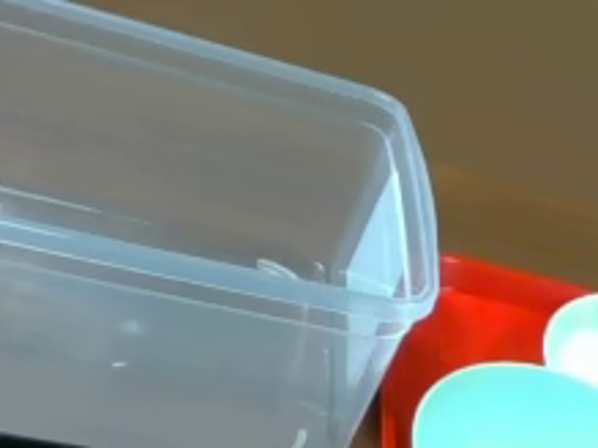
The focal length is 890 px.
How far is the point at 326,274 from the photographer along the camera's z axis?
45.2 centimetres

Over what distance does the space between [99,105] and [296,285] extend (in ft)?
0.64

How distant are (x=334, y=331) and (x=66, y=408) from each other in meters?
0.10

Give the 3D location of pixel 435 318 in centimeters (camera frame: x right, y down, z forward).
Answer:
(7.1, 4.9, 45.0)

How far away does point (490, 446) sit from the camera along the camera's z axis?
0.35 m

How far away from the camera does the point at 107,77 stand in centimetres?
42.4

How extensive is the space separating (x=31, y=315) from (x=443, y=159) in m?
0.40

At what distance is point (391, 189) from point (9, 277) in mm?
165

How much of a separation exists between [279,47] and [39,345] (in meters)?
0.35

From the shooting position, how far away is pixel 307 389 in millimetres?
299

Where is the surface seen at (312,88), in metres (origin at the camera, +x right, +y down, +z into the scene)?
(0.008, -0.063, 0.419)

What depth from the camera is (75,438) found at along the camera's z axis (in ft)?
1.04

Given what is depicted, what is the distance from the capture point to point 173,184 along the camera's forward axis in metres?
0.45

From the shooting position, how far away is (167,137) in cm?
43.5

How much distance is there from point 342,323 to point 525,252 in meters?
0.29

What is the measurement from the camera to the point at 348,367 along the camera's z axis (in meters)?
0.29

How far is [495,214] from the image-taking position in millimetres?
574

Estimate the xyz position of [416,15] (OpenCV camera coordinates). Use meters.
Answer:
(0.078, -0.137, 0.581)
